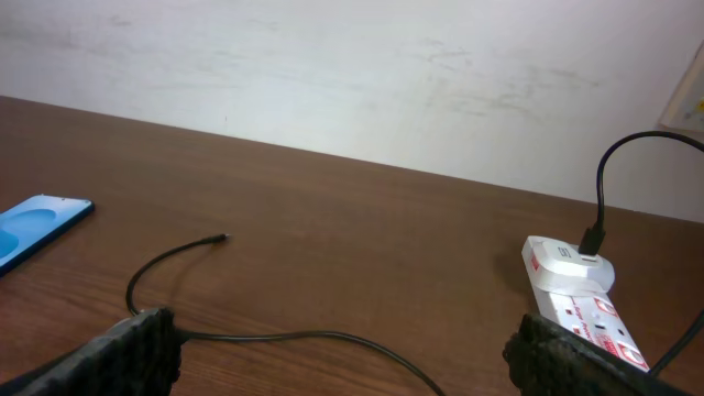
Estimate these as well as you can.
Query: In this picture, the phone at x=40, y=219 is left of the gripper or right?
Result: Left
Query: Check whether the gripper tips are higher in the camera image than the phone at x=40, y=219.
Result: No
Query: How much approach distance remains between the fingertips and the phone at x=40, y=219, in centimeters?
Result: 26.1 centimeters
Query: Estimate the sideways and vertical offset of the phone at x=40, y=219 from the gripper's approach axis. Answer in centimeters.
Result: 33.4 centimeters to the left; 10.9 centimeters down
